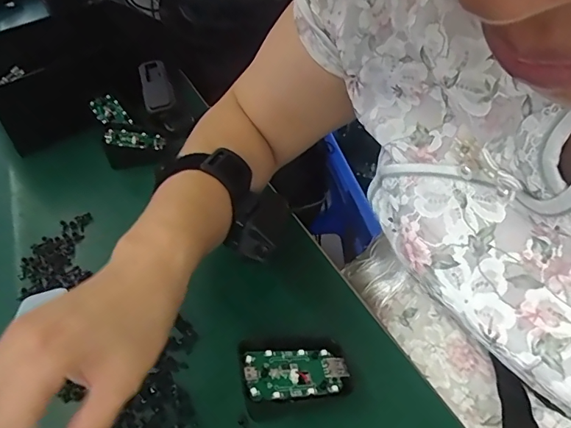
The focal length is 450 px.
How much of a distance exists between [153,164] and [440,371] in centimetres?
35.0

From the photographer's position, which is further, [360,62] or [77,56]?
[77,56]

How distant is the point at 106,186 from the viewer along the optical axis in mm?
483

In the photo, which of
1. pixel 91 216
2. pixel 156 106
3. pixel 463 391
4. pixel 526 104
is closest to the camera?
pixel 526 104

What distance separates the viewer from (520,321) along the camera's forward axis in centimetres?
20.2

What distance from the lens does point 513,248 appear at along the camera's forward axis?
22.1cm

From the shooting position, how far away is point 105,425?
0.22 m

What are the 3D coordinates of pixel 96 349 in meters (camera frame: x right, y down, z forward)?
(-0.088, 0.063, 0.206)

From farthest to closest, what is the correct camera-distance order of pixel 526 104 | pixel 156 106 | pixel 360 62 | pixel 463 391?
pixel 156 106 > pixel 463 391 > pixel 360 62 > pixel 526 104

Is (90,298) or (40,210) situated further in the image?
(40,210)

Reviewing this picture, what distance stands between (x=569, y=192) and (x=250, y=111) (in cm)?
24.4

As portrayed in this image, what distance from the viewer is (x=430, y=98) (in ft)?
0.81

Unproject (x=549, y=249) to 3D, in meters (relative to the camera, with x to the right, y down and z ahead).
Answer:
(0.122, 0.016, 0.211)

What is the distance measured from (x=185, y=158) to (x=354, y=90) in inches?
5.08

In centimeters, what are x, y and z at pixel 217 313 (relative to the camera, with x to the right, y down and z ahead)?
(-5.2, 7.7, 34.3)

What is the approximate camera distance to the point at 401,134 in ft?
0.84

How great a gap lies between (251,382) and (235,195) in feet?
0.42

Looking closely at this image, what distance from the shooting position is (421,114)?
0.26 m

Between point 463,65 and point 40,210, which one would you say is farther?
point 40,210

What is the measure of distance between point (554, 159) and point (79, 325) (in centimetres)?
21.1

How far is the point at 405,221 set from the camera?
0.25 metres

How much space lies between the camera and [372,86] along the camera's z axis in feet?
0.89

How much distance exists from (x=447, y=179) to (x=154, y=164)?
343 mm
